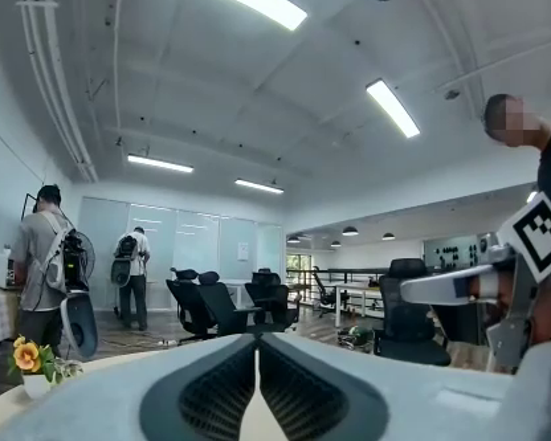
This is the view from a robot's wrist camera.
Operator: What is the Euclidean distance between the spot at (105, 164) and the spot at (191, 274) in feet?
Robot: 11.9
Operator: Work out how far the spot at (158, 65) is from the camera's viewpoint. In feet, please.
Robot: 6.9
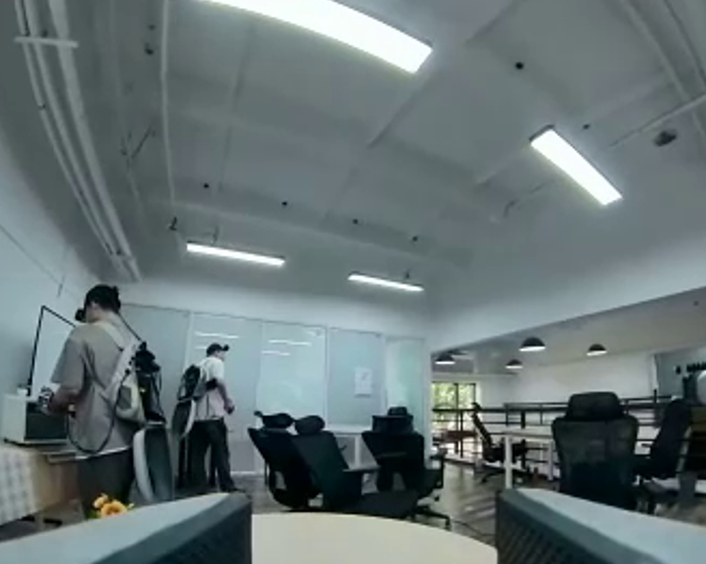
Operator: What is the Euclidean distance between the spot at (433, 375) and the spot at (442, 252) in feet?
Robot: 7.9
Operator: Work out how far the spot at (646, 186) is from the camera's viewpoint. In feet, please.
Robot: 10.0
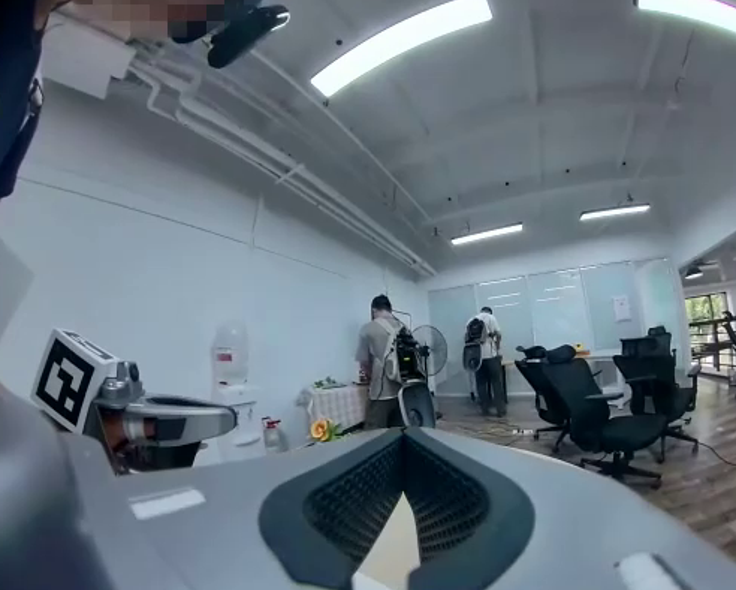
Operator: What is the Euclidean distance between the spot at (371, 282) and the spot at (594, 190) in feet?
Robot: 14.1
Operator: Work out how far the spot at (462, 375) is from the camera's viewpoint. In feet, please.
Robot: 13.5
